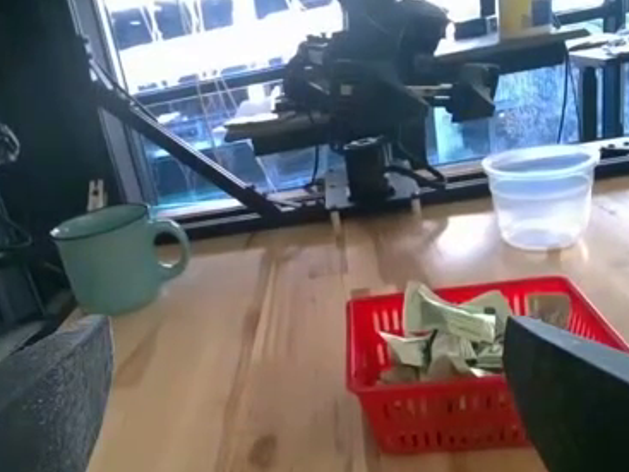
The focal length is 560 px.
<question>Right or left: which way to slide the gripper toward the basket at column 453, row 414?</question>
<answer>right</answer>
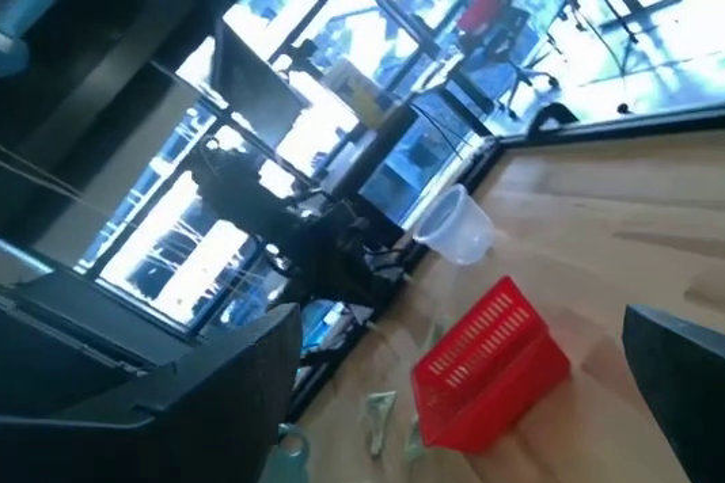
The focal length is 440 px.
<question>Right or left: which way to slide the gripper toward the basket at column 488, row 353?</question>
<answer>right</answer>
